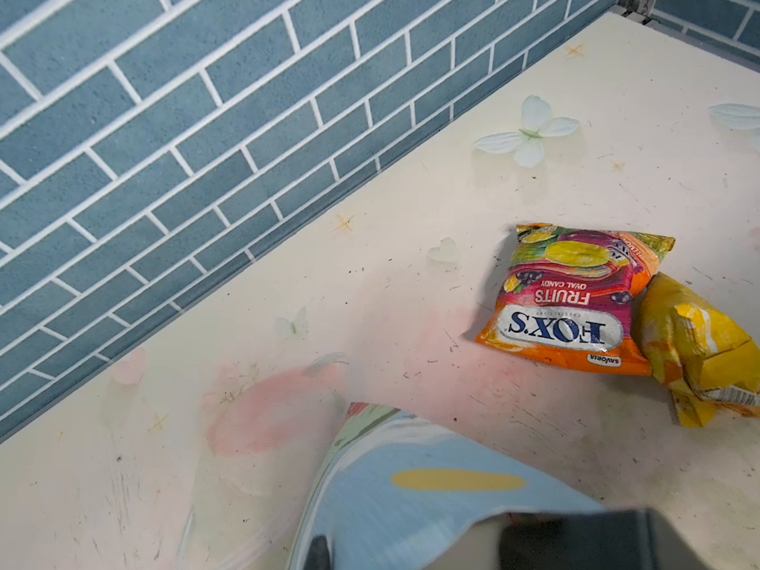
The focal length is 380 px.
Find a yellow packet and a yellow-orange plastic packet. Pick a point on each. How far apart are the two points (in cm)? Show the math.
Yellow packet: at (707, 359), depth ≈ 28.1 cm
Yellow-orange plastic packet: at (578, 274), depth ≈ 33.9 cm
Difference across the image ≈ 8.7 cm
Depth difference = 33.9 - 28.1 = 5.8 cm
Total distance = sqrt(difference across the image^2 + depth difference^2) = sqrt(8.7^2 + 5.8^2) = 10.5 cm
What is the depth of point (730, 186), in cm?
38.8
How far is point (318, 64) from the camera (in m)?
0.403
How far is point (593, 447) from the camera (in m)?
0.332
